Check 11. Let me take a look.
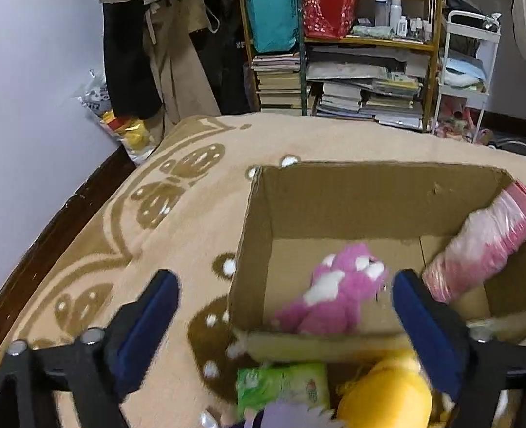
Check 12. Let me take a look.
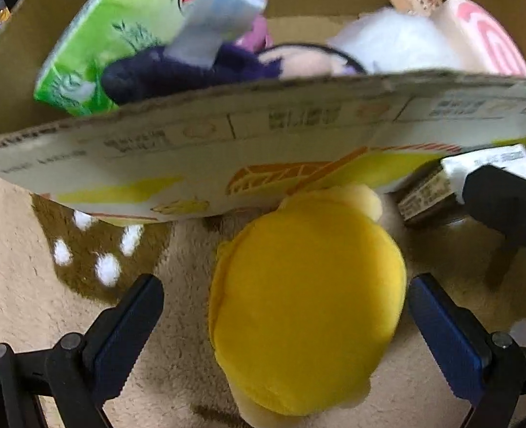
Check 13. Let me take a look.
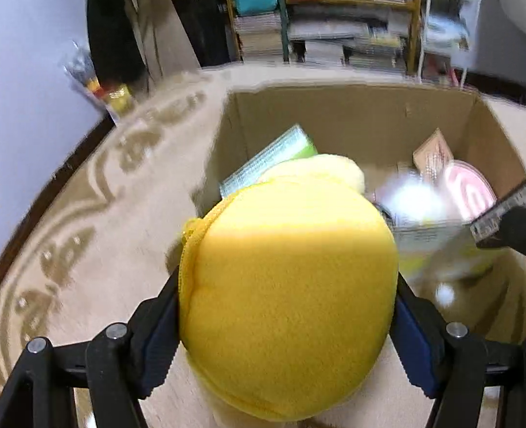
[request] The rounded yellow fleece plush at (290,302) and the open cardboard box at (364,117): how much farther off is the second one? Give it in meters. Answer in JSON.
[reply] {"answer_m": 0.177}
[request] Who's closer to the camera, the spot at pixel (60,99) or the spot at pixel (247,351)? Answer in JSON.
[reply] {"answer": "spot at pixel (247,351)"}
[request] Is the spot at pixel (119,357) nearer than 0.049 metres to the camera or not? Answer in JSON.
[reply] {"answer": false}
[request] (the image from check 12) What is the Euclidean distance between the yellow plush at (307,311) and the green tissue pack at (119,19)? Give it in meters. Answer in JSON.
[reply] {"answer_m": 0.118}
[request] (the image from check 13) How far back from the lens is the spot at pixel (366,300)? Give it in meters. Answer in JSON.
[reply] {"answer_m": 0.088}
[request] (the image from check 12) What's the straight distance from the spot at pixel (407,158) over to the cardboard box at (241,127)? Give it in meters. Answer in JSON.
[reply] {"answer_m": 0.066}
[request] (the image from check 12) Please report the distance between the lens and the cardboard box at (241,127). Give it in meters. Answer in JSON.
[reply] {"answer_m": 0.062}
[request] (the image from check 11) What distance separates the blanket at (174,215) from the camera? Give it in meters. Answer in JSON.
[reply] {"answer_m": 0.381}
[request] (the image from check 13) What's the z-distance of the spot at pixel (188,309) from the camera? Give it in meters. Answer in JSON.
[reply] {"answer_m": 0.093}
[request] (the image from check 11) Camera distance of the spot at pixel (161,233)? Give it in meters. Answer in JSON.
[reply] {"answer_m": 0.365}
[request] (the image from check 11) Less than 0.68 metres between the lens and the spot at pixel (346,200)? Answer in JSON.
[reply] {"answer": true}
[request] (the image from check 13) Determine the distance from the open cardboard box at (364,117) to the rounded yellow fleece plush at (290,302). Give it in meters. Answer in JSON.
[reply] {"answer_m": 0.230}
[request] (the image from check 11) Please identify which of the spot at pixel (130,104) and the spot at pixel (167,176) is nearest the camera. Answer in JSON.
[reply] {"answer": "spot at pixel (167,176)"}
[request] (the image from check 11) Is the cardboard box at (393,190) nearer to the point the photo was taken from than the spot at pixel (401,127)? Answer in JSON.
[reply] {"answer": true}
